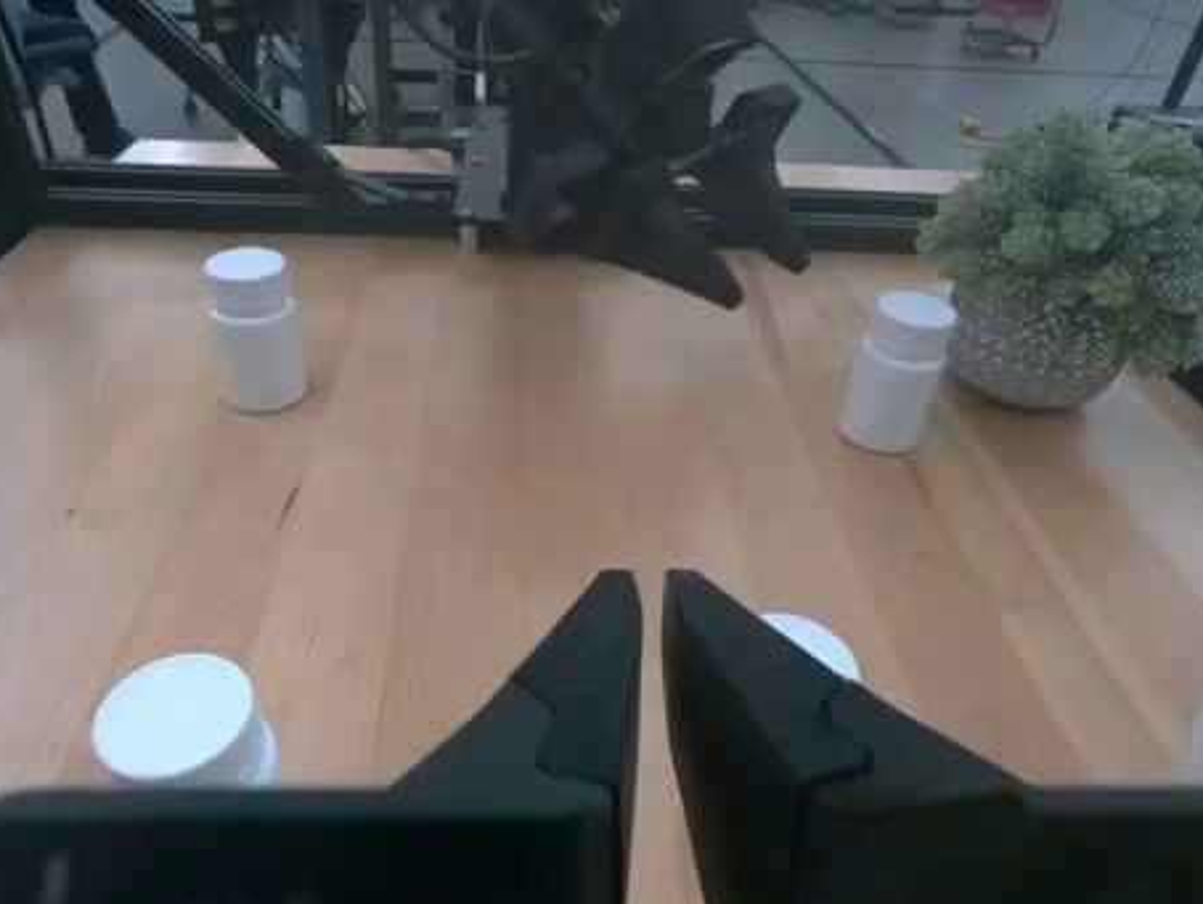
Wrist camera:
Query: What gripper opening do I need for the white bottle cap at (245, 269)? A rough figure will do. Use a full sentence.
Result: To grasp the white bottle cap at (245, 269), the gripper must open about 3 centimeters.
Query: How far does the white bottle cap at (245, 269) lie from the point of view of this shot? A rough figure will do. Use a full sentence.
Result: Measured from the camera, the white bottle cap at (245, 269) is 38 centimeters away.
